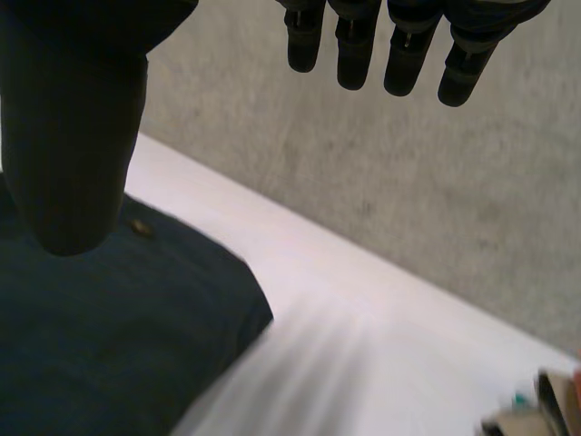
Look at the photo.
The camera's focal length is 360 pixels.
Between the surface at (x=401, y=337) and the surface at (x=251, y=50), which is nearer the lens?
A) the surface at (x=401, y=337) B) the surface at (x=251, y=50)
A)
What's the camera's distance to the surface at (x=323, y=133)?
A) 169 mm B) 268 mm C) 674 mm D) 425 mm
C)
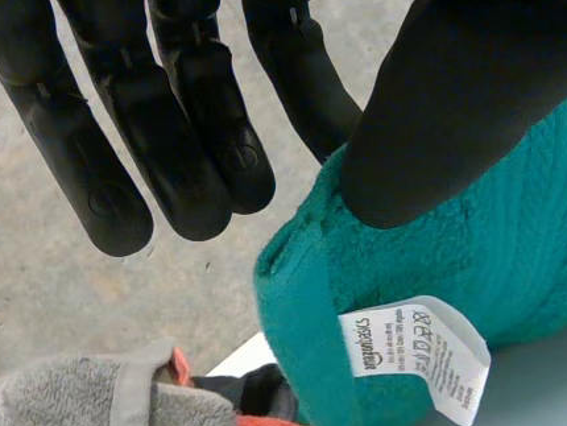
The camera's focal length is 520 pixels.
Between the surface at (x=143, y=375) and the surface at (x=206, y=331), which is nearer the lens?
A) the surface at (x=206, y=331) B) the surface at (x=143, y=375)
B)
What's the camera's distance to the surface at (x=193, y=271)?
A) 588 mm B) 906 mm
A)
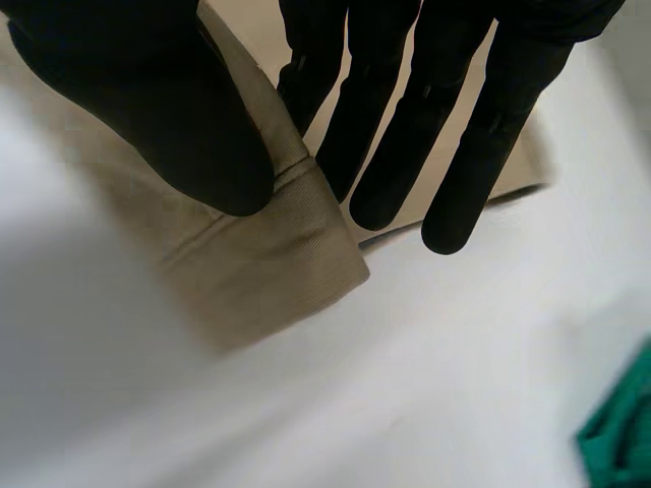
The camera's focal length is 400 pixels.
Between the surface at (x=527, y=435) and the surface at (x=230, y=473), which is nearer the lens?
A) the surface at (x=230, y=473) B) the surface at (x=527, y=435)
A)
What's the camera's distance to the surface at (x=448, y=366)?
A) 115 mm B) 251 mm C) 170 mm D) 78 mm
B)
